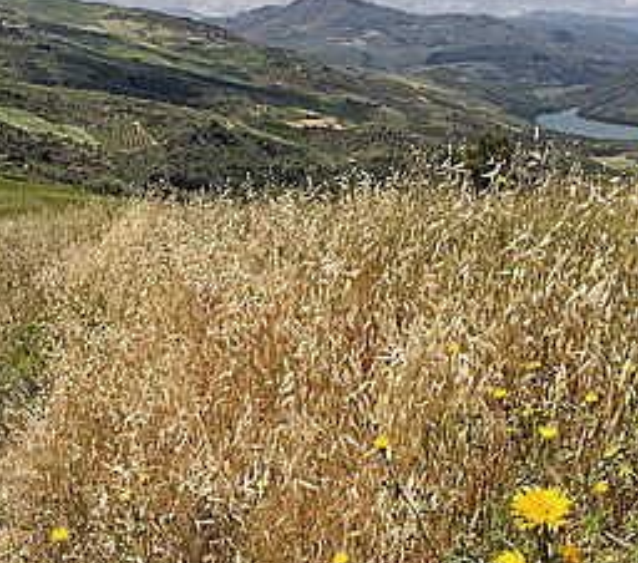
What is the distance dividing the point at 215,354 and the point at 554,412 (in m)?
2.89

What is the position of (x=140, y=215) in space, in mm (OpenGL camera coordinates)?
(-2835, 1038, -13634)

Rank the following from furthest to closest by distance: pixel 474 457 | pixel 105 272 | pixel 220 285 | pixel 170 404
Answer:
pixel 105 272, pixel 220 285, pixel 170 404, pixel 474 457

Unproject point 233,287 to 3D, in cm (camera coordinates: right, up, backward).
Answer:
(-66, -5, -654)

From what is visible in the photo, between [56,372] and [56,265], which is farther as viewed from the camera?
[56,265]

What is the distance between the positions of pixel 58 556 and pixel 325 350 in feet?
6.92

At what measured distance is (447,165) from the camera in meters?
7.02

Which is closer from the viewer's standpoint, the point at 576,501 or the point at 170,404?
the point at 576,501

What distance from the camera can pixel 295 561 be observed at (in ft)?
12.3

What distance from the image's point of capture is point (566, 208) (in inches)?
201

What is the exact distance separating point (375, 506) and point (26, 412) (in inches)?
186

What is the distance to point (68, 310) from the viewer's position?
10411mm

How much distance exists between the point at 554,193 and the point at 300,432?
2944 mm

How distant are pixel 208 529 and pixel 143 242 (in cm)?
731

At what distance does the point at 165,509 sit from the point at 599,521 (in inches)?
107

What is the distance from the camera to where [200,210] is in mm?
11314

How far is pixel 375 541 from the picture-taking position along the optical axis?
11.5 ft

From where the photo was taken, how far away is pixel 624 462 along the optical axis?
3226 mm

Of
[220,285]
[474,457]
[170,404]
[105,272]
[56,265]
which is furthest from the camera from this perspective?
[56,265]

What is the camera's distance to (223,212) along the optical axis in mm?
9768

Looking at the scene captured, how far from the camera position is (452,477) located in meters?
3.62

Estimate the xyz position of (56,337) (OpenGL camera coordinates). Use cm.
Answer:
(-302, -66, -983)

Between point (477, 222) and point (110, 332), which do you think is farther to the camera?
point (110, 332)
